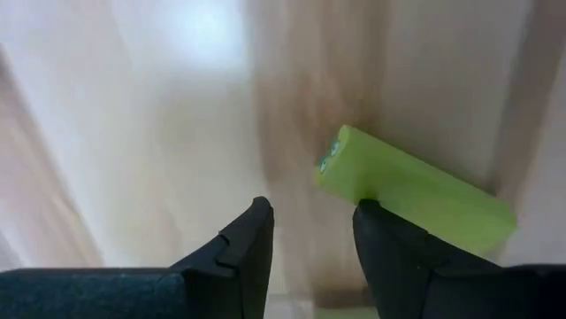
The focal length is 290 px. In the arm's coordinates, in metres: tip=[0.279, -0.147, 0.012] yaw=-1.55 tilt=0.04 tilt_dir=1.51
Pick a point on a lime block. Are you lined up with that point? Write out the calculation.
Lime block: at (416, 188)
Going straight down, the gripper lands at: (311, 200)
Offset right in the picture ≈ 0.036 m
Offset up in the picture ≈ 0.012 m
Picture right, in the arm's axes = (cos(yaw), sin(yaw)) = (cos(-1.55), sin(-1.55)) = (0.021, -1.000)
Picture up, in the arm's axes = (-sin(yaw), cos(yaw)) = (1.000, 0.021)
Move = offset right * picture right + offset up * picture up = 0.036 * (0.021, -1.000) + 0.012 * (1.000, 0.021) = (0.013, -0.036) m
Goal = tip + move = (0.279, -0.147) + (0.013, -0.036) = (0.292, -0.183) m
Length of the move = sqrt(0.013^2 + (-0.036)^2) = 0.038 m
Lined up (within 0.02 m)? 0.038 >= 0.02, so no
